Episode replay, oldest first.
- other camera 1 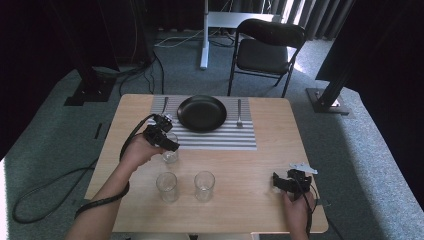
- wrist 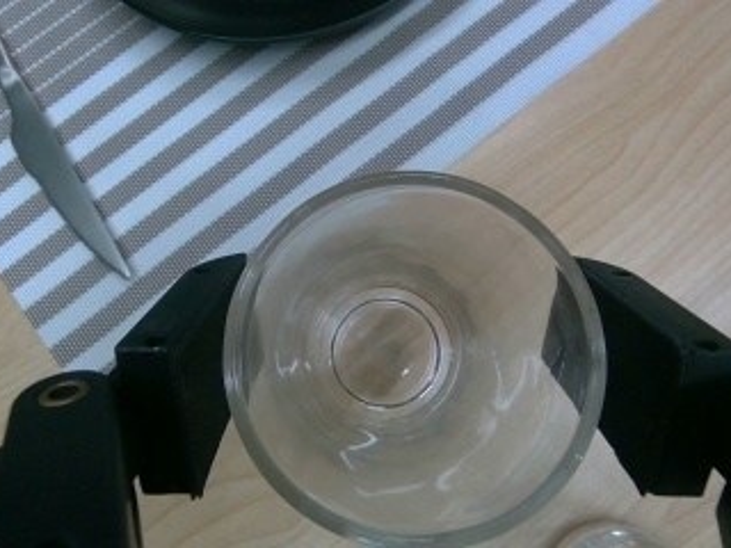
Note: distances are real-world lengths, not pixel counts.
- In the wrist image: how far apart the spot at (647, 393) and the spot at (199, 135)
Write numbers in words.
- twenty-two centimetres
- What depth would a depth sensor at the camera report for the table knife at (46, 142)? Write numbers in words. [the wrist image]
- twenty-four centimetres
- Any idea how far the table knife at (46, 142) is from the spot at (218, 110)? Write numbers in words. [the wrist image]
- eight centimetres
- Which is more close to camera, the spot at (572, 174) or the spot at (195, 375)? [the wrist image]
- the spot at (195, 375)
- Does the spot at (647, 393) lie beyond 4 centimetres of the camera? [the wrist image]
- yes
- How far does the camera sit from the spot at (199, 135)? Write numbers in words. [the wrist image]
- twenty-four centimetres
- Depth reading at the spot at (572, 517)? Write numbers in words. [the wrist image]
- twenty-one centimetres
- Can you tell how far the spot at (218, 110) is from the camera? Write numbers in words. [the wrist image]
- twenty-four centimetres
